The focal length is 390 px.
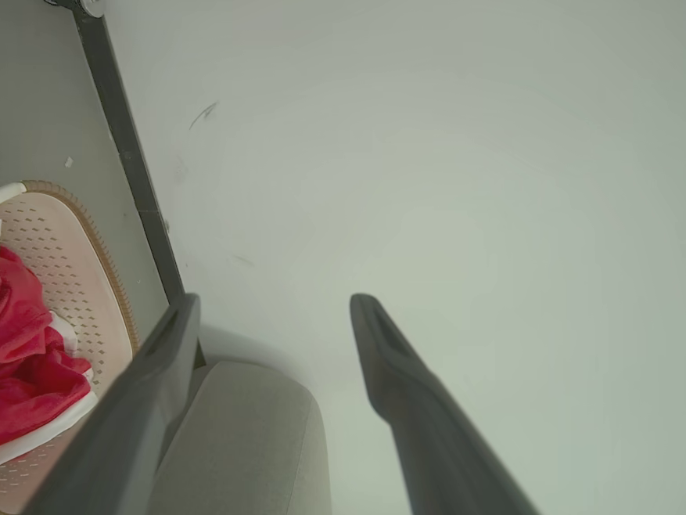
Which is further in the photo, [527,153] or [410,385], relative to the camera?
[527,153]

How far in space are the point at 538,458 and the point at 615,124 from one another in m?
0.673

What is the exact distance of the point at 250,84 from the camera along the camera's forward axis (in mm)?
530

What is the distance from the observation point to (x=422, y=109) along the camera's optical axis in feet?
1.743

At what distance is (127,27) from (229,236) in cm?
35.8

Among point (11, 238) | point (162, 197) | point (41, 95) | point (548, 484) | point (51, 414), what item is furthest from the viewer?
point (548, 484)

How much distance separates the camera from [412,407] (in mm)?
75

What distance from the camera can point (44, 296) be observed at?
41.1 centimetres

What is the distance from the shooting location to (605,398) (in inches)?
29.50

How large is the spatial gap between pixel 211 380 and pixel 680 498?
0.993 metres

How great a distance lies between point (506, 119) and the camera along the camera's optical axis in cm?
52.8

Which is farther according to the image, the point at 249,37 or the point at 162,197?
the point at 162,197

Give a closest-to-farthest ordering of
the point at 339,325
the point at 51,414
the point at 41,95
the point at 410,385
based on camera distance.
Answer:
the point at 410,385
the point at 51,414
the point at 41,95
the point at 339,325

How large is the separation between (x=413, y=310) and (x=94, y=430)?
2.189ft

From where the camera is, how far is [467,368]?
2.489 ft

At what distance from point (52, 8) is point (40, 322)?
0.449 m

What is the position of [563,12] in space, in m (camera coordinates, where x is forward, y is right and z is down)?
(0.460, 0.247, -0.277)

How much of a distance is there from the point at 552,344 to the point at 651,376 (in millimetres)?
170

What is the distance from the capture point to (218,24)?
19.36 inches

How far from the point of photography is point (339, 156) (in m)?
0.576

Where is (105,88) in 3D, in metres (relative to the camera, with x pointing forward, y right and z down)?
(0.544, -0.369, -0.267)

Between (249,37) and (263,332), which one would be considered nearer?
(249,37)

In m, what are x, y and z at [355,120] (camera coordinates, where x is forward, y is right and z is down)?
(0.546, 0.016, -0.191)
